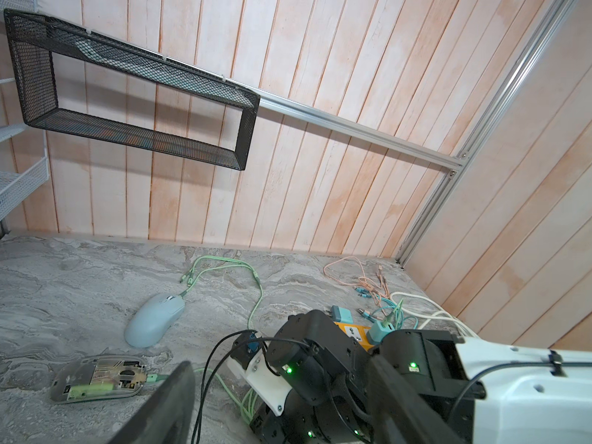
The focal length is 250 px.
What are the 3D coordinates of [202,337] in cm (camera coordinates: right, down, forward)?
(-17.0, 19.6, 43.8)

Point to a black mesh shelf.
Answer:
(133,138)

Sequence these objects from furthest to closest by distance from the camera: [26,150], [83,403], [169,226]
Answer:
[169,226] → [26,150] → [83,403]

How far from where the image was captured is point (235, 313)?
50.5cm

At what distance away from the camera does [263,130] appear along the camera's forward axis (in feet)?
1.99

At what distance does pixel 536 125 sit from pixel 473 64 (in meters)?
0.22

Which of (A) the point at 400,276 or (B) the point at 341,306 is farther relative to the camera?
(A) the point at 400,276

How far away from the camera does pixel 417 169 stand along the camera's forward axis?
0.83 m

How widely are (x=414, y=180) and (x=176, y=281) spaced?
76.8 centimetres

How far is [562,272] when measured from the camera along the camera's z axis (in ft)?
2.09

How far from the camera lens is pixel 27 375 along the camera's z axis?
1.007ft

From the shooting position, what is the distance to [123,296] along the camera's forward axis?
1.470 ft

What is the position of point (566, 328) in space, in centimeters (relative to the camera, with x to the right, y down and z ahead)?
(63.4, 23.6, 62.0)

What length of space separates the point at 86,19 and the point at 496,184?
3.363ft

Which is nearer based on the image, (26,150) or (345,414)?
(345,414)

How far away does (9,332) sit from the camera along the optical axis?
1.109 ft

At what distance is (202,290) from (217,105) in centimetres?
37.8

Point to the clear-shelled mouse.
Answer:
(100, 379)

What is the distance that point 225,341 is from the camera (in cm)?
44.7
